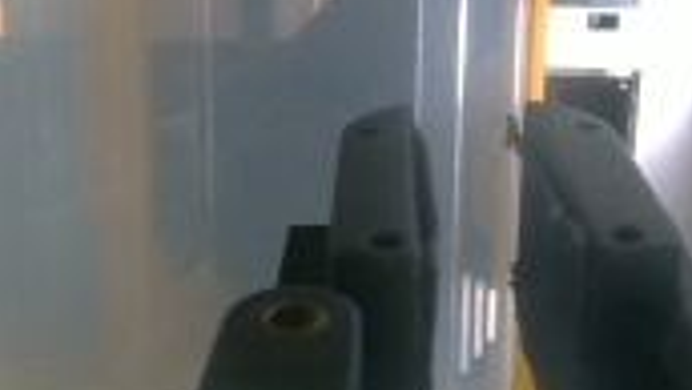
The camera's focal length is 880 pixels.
How far away from the viewer does pixel (645, 343) sit? Measure in meters. Reply in plain English.
Answer: The range from the camera to pixel (645, 343) is 0.08 meters.
At what distance from the camera does pixel (661, 259) appear? Measure in meters. Reply in plain English.
Answer: Pixel (661, 259) sits 0.08 meters from the camera.
In the actual world, pixel (661, 86) is how far from pixel (677, 158)? Measure in meters. Reply in plain English.
Answer: The straight-line distance between pixel (661, 86) and pixel (677, 158) is 0.37 meters.
depth from camera for pixel (661, 86)
Measure in meters. Reply in plain English.
Answer: Pixel (661, 86) sits 4.04 meters from the camera.
Pixel (677, 158) is how far from the camera? Measure in meters. Reply in plain English.
Answer: The camera sees pixel (677, 158) at a depth of 4.13 meters.
